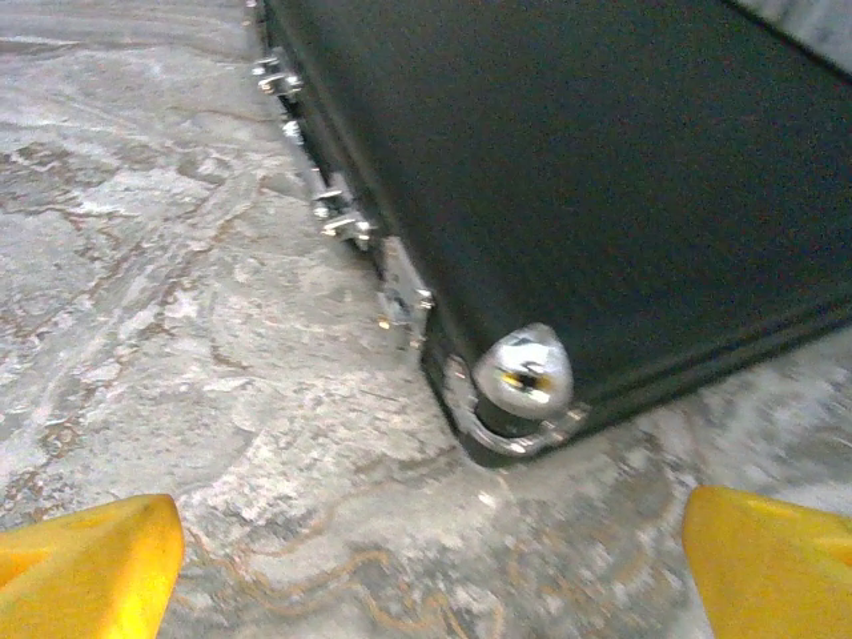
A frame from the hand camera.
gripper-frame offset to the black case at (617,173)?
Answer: Move the gripper 5.7 cm right, 4.5 cm up and 9.3 cm forward.
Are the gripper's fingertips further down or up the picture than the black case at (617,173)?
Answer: In the picture, the gripper's fingertips appear further down.
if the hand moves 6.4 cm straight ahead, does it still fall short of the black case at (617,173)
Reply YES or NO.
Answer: YES
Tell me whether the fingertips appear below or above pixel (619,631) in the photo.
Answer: In the photo, the fingertips are above pixel (619,631).
